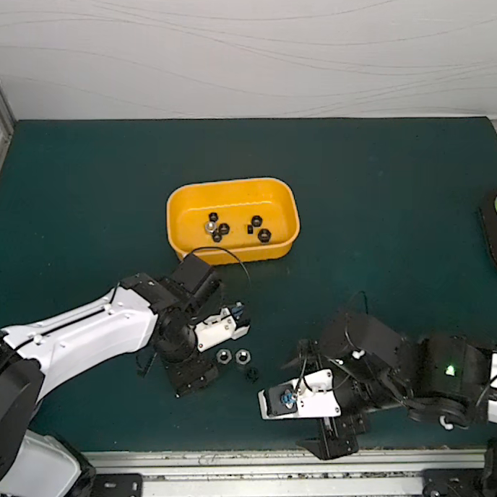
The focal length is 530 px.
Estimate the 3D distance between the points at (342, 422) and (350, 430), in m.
0.014
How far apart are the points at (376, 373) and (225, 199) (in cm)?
56.6
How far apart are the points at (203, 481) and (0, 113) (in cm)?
87.7
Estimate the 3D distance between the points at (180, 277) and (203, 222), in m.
0.335
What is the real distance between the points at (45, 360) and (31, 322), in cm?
4.7
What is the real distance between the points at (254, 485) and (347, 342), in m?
0.377
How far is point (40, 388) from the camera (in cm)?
44.1
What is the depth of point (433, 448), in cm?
80.1
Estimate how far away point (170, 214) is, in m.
1.004
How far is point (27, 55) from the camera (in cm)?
111.3
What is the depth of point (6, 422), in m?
0.428
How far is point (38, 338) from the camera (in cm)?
49.3
